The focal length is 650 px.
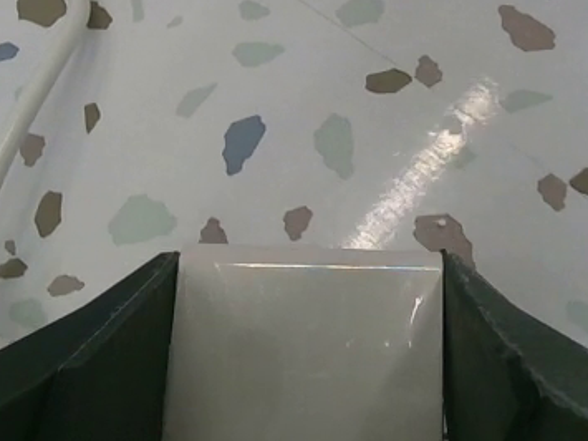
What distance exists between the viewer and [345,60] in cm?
19.7

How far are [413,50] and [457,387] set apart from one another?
0.114 m

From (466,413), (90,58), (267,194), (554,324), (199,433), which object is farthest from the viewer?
(90,58)

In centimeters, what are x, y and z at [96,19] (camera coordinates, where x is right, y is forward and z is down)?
(-6.5, 21.3, -6.7)

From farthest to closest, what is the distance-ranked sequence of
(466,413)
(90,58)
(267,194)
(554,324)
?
(90,58) → (267,194) → (554,324) → (466,413)

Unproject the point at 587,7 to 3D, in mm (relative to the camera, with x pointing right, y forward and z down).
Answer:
(91, 190, -66)

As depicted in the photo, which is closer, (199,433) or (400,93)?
(199,433)

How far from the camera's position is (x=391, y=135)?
188 millimetres

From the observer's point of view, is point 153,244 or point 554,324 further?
point 153,244

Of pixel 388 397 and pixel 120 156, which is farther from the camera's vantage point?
pixel 120 156

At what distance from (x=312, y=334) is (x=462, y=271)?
0.105 ft

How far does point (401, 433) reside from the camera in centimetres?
12.3

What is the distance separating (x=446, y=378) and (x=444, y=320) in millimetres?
11

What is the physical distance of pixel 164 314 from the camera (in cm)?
12.8

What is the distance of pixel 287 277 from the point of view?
13.2 centimetres

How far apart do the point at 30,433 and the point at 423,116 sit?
142 mm

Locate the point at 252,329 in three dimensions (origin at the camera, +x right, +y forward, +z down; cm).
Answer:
(-0.8, 13.1, 2.1)

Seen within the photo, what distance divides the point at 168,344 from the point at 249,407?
20 millimetres

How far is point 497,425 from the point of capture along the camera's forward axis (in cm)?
8.7

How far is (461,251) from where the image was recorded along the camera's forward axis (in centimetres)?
17.6

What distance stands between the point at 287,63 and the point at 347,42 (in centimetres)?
2.0

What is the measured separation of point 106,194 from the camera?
196 millimetres

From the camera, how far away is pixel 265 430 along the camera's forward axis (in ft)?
0.416
